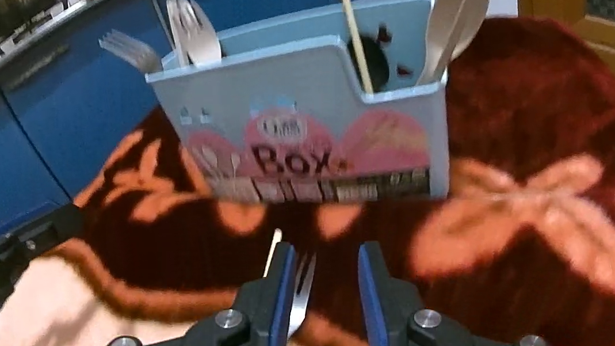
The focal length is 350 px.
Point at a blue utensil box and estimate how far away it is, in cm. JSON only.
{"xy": [280, 120], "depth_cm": 20.0}
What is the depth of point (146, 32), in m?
0.642
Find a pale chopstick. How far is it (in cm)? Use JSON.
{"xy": [353, 29], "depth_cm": 20.9}
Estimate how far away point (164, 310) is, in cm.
19.4
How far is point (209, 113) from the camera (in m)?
0.212
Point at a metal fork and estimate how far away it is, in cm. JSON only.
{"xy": [136, 53], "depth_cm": 21.5}
